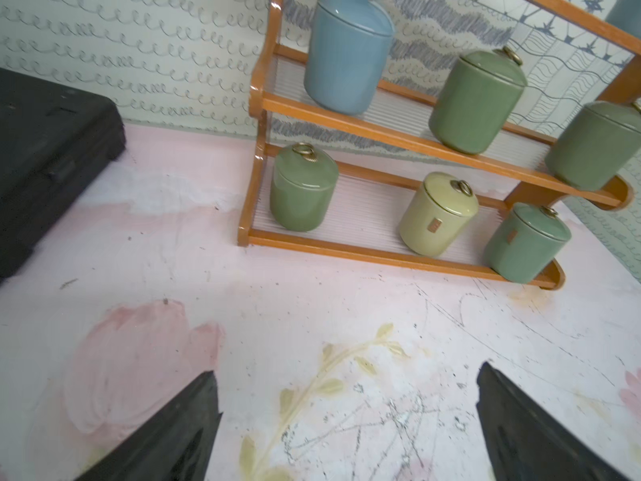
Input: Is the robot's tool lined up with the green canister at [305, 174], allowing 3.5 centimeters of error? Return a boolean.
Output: false
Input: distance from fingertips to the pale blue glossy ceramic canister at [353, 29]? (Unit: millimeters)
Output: 241 millimeters
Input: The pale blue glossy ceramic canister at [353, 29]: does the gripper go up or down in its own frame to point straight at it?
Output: up
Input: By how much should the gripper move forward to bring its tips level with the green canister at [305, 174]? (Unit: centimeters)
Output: 22.8 centimeters
